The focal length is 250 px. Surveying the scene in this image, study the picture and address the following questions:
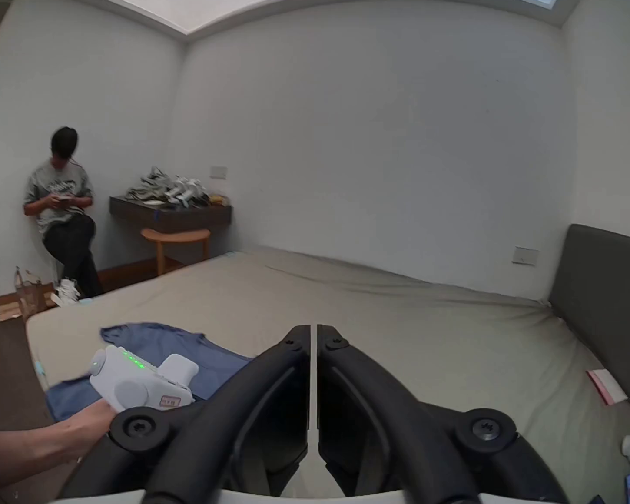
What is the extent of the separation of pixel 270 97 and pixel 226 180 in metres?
0.702

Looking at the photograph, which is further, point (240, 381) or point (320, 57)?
point (320, 57)

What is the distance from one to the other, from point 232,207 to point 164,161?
97.7 cm

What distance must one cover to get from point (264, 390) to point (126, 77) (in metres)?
2.476

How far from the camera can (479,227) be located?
1167mm

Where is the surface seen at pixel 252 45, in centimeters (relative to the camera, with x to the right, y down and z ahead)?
(-49.5, -159.4, 142.1)

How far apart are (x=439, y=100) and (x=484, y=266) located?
3.202 ft

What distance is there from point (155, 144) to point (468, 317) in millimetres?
2639

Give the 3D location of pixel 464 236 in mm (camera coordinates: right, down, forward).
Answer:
(833, -69, 1211)

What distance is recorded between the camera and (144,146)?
5.639 ft

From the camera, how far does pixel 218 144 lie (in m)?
1.705

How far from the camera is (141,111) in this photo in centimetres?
156.4

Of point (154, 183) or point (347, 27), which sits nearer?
point (347, 27)

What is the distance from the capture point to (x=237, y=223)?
1.772 metres

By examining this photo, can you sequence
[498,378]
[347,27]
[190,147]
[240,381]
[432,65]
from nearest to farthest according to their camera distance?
1. [240,381]
2. [498,378]
3. [432,65]
4. [347,27]
5. [190,147]

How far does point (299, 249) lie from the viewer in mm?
1615

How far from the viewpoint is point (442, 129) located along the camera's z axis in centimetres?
112.5

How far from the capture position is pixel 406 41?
3.437 feet

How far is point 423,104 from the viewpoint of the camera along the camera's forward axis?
3.702 feet

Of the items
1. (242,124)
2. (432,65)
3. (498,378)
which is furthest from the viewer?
(242,124)

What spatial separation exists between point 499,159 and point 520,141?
7.14 inches

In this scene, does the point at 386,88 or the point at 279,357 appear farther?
the point at 386,88

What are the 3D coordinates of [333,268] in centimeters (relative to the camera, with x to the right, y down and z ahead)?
(10.2, 9.6, 139.4)
